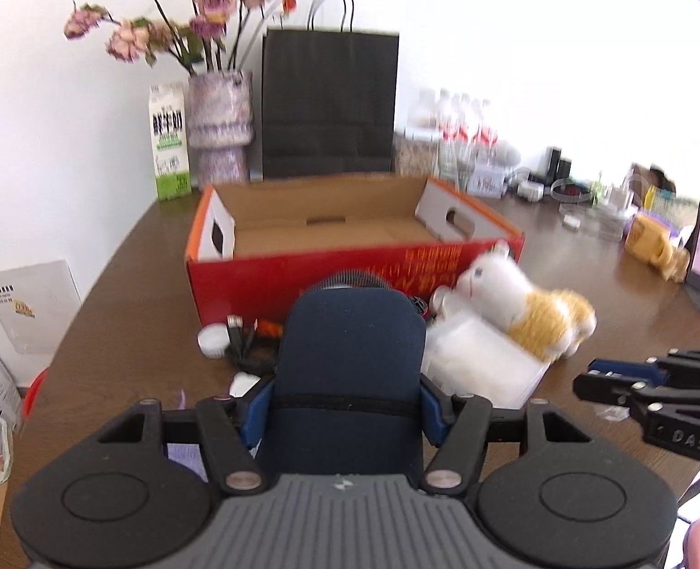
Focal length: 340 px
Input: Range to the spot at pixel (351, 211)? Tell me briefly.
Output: 20in or so.
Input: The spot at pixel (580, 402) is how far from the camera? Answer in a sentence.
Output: It's about 9in away.
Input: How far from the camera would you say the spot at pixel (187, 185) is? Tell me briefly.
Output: Roughly 24in.
